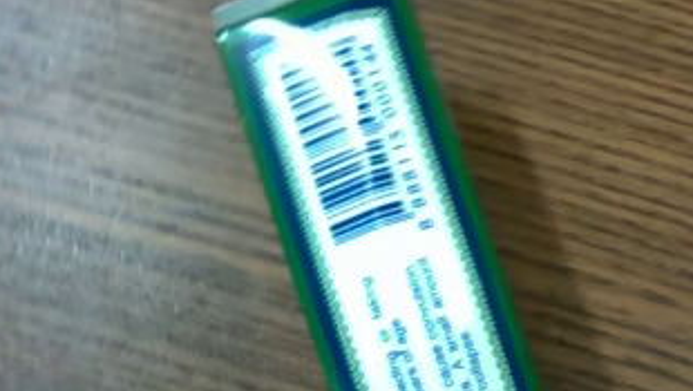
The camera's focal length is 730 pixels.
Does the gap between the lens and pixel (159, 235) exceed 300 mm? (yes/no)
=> No
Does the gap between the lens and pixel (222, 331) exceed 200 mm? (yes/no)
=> No
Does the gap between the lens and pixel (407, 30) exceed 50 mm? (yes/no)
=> Yes
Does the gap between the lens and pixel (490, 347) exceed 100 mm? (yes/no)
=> No
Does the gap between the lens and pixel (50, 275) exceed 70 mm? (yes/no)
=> Yes
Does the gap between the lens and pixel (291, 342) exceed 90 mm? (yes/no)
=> Yes
